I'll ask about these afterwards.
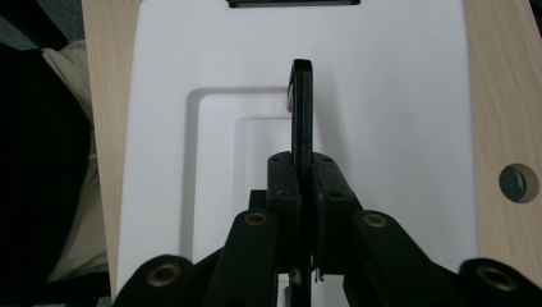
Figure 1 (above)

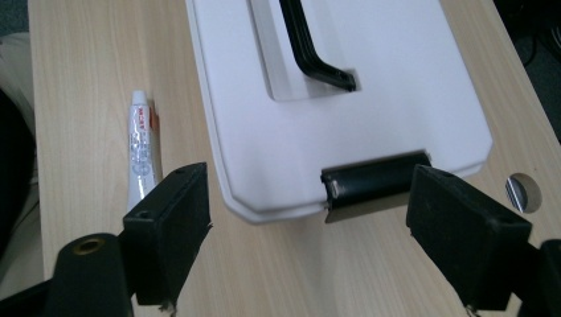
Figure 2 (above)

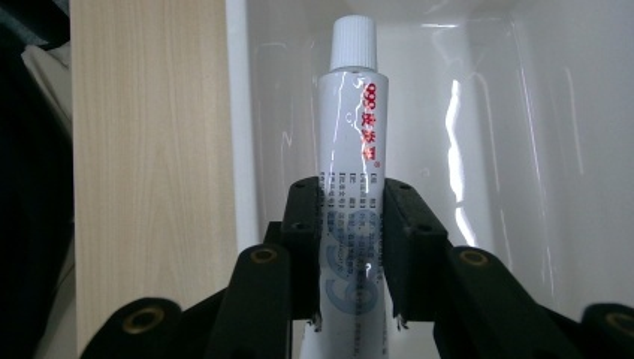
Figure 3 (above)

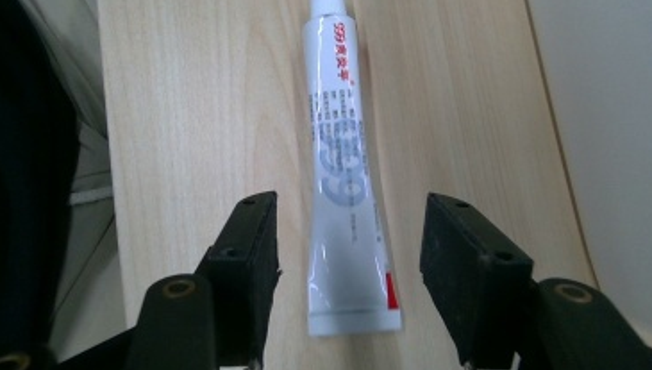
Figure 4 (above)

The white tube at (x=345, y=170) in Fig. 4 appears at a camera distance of 5.5 in.
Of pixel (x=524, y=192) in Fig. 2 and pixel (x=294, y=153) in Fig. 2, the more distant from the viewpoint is pixel (x=524, y=192) in Fig. 2.
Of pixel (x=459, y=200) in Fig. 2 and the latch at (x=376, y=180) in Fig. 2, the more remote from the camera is the latch at (x=376, y=180) in Fig. 2.
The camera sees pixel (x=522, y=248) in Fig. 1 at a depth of 13.2 in.
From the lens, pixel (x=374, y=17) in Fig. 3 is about 9.4 in away.
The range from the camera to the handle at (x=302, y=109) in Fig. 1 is 3.9 in.
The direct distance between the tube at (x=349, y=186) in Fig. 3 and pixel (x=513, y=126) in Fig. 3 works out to 7.3 in.
